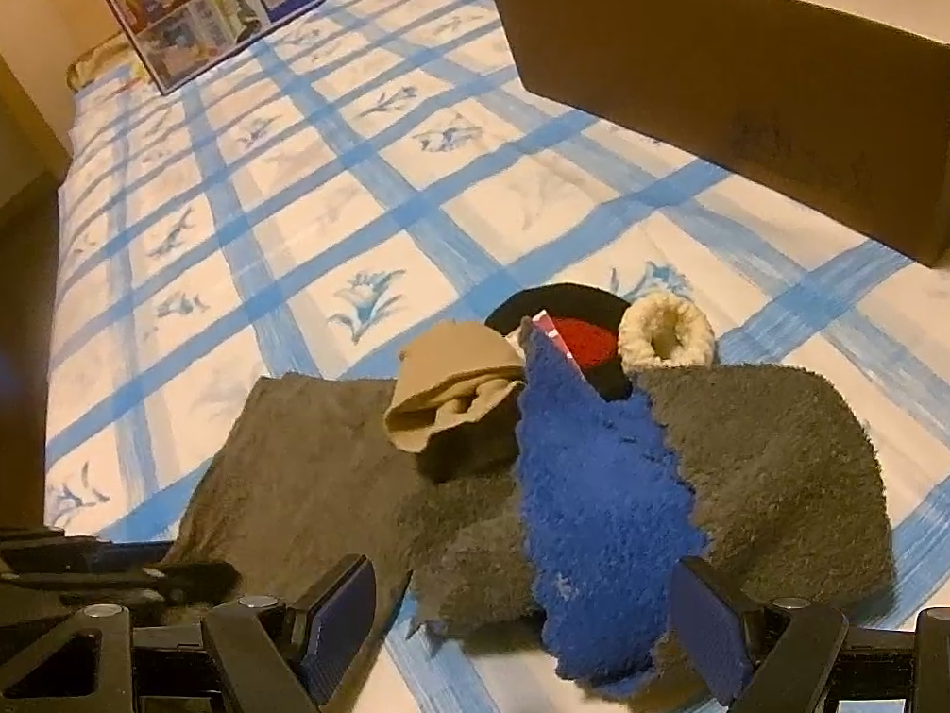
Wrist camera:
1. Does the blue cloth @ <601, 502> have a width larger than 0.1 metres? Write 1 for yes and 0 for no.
0
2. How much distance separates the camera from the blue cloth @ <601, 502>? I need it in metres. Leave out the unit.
0.221
